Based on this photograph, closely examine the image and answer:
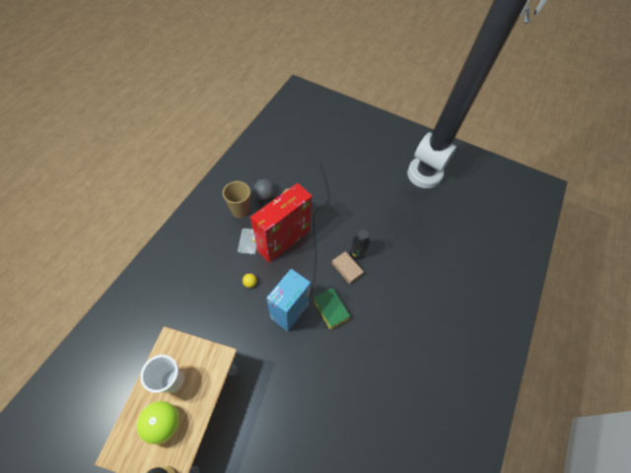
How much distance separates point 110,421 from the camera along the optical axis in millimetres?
929

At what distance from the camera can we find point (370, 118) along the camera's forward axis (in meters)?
1.482

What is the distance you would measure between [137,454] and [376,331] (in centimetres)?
63.4

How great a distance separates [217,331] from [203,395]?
232 mm

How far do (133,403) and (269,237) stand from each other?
19.52 inches

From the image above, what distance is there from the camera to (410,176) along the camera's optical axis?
132.8 centimetres

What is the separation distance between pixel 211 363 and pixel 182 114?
2.110m

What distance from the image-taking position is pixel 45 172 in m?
2.260

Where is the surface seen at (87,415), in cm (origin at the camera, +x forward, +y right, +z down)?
(93.3, -56.0, 43.9)

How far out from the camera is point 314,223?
1230 millimetres

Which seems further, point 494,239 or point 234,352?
point 494,239

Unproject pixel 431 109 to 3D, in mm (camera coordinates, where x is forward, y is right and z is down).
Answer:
(2682, 817, -893)

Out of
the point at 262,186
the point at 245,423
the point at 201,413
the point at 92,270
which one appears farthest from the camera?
the point at 92,270

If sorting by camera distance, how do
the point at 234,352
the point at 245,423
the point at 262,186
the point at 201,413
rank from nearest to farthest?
the point at 201,413 < the point at 234,352 < the point at 245,423 < the point at 262,186

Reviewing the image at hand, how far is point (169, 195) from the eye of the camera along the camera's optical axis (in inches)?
87.48

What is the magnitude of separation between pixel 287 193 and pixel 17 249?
1787 mm

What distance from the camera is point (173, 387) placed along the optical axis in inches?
30.88

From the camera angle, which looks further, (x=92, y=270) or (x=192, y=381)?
(x=92, y=270)

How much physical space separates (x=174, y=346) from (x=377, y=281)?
0.589 meters

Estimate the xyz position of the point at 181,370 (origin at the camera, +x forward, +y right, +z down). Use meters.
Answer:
(0.859, -0.302, 0.302)

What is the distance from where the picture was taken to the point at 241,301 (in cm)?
109.5

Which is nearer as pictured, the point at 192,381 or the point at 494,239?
the point at 192,381

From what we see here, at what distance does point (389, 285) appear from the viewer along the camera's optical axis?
3.742 ft
